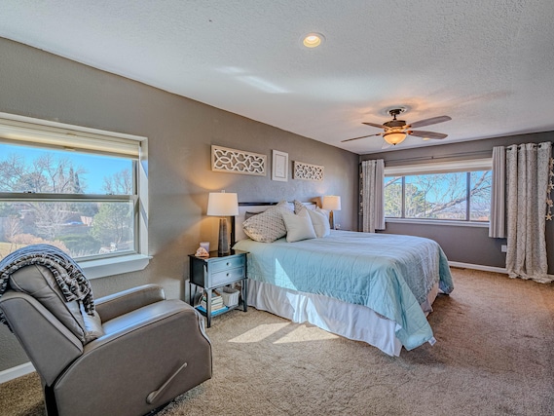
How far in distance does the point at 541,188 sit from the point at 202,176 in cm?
494

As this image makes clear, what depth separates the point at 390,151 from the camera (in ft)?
18.6

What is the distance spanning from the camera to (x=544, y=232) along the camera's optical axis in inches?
159

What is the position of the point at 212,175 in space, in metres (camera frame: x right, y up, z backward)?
(-0.76, 0.38, -3.30)

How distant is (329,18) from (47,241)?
2675mm

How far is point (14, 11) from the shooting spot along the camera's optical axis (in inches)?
66.4

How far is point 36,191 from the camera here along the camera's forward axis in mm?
2238

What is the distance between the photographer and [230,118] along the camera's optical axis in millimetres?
3470

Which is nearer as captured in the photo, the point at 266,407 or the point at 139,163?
the point at 266,407

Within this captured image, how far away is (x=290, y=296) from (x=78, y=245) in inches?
78.6

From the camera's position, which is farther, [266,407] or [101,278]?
[101,278]

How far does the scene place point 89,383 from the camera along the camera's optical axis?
1345 mm

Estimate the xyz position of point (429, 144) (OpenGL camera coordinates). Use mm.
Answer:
(2911, 1201, -5075)

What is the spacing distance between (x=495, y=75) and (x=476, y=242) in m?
3.48

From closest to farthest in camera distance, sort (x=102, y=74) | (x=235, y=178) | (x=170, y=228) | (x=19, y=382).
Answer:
(x=19, y=382) < (x=102, y=74) < (x=170, y=228) < (x=235, y=178)

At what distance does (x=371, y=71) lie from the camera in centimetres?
230

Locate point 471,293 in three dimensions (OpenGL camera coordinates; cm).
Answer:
(261, -115, -355)

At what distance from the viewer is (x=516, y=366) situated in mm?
1977

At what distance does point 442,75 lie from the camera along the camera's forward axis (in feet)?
7.65

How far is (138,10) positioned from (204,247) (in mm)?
2091

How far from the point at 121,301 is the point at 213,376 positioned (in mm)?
839

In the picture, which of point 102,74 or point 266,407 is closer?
point 266,407

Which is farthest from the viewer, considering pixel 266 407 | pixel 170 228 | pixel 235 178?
pixel 235 178
